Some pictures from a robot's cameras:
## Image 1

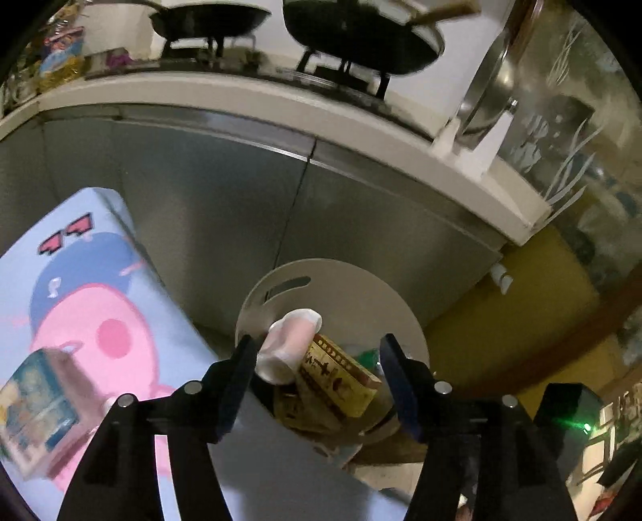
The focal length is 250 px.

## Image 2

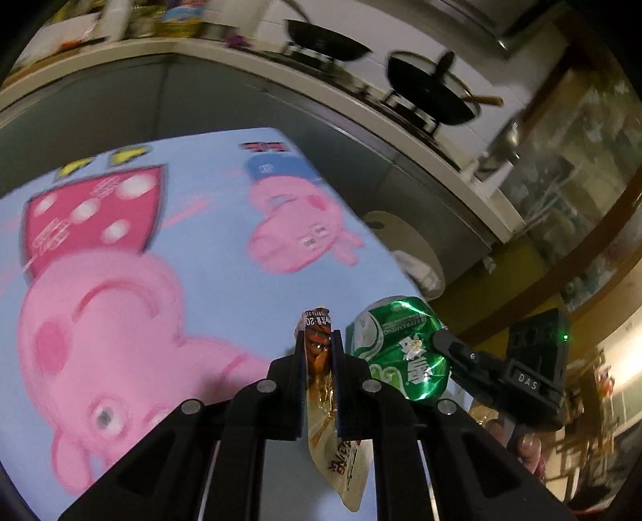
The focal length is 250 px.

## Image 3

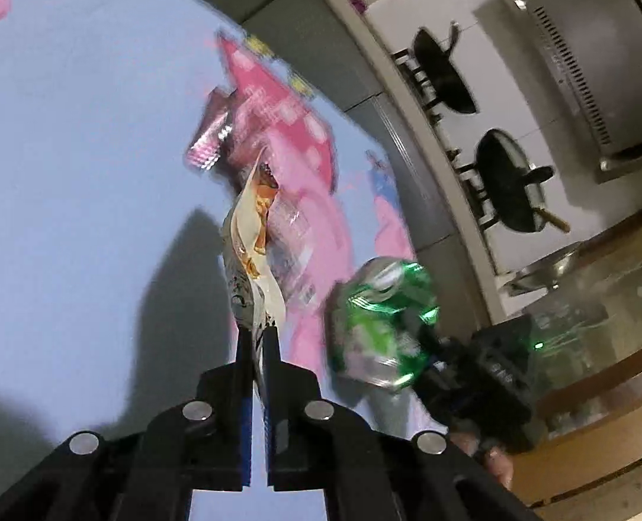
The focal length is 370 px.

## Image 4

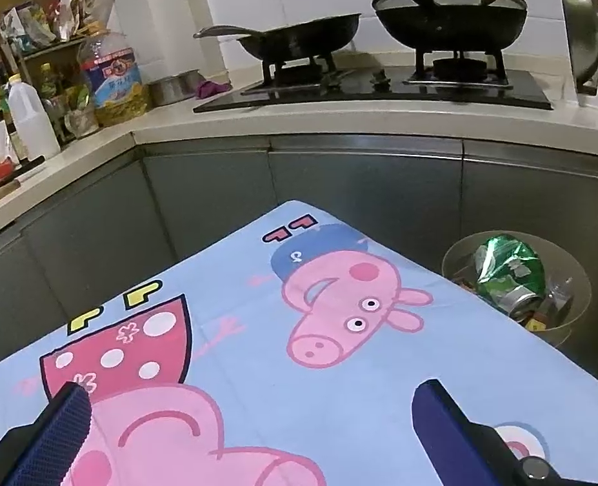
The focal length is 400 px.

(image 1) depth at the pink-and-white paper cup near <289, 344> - 265 millimetres
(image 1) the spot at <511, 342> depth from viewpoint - 301 millimetres
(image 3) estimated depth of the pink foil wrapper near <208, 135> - 208 millimetres
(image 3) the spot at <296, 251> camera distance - 251 millimetres
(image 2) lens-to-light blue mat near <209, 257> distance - 218 millimetres
